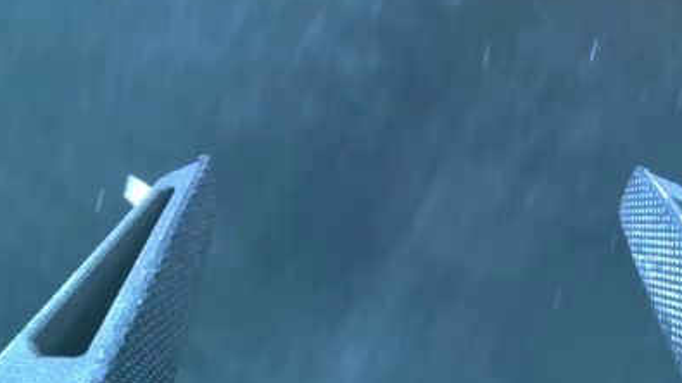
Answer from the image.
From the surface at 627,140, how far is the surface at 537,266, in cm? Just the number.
7.9
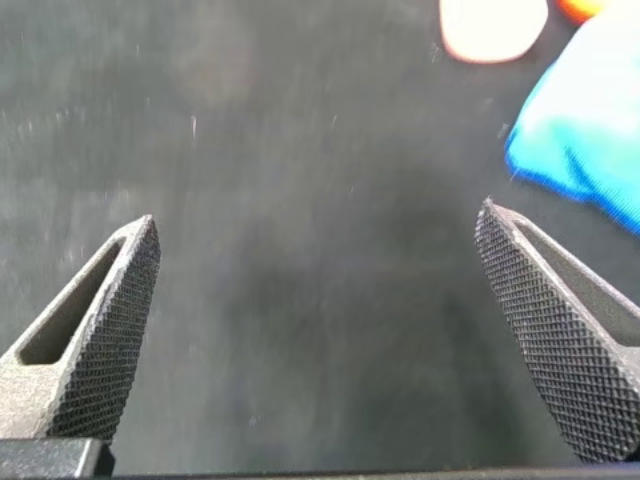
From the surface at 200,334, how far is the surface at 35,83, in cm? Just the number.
19.0
